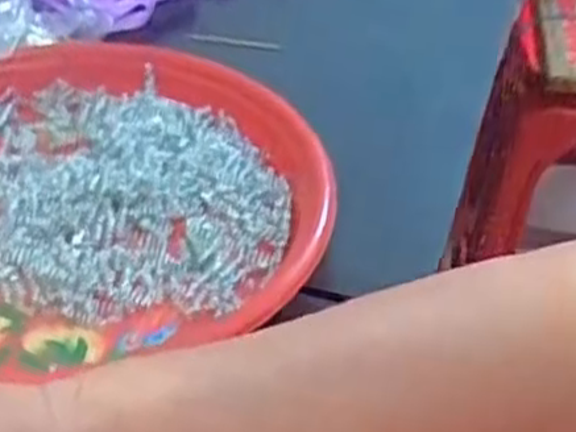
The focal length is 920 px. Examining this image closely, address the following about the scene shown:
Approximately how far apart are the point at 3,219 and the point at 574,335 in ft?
0.796

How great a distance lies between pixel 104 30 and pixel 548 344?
0.341 m

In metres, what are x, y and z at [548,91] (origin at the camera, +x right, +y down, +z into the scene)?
(0.308, -0.147, 1.090)

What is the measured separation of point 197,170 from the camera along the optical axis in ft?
1.427

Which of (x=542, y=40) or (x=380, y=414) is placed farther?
(x=542, y=40)

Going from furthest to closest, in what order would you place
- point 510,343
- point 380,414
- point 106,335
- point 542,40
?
point 542,40 → point 106,335 → point 510,343 → point 380,414

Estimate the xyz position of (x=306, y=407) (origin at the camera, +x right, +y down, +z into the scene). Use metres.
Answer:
(0.005, 0.056, 0.265)

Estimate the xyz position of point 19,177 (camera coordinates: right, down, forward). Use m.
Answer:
(-0.128, -0.018, 0.432)

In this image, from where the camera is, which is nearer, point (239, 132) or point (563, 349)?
point (563, 349)

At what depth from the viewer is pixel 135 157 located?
1.405ft

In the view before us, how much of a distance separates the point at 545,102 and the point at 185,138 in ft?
2.447

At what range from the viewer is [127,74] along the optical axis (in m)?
0.498

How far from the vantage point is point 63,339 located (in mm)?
362

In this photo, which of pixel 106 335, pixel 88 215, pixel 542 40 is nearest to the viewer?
pixel 106 335

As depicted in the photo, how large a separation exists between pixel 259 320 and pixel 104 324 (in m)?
0.063

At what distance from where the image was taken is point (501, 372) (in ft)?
0.956

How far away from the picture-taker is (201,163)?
0.438 metres

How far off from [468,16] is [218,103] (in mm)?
506

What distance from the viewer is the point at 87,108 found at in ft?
1.562

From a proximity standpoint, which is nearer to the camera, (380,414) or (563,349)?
(380,414)

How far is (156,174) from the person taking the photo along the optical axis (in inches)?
16.76

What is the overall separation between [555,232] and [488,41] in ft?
2.337

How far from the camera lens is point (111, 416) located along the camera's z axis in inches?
9.63
